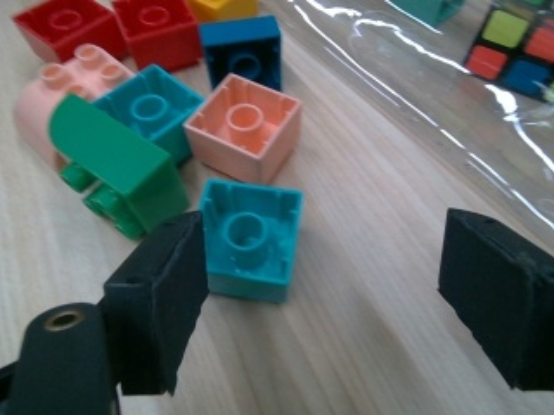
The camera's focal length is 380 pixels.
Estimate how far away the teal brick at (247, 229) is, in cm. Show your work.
Physical span ≈ 3.6 cm
Endpoints: (238, 296), (254, 184)
Span in pixels = √((254 − 238)² + (296 − 184)²) = 113 px
Distance from the camera = focal length × physical span ÷ span in pixels = 380 × 3.6 ÷ 113 = 12.1 cm
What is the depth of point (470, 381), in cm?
11.6
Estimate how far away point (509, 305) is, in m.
0.071
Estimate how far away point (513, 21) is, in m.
0.155
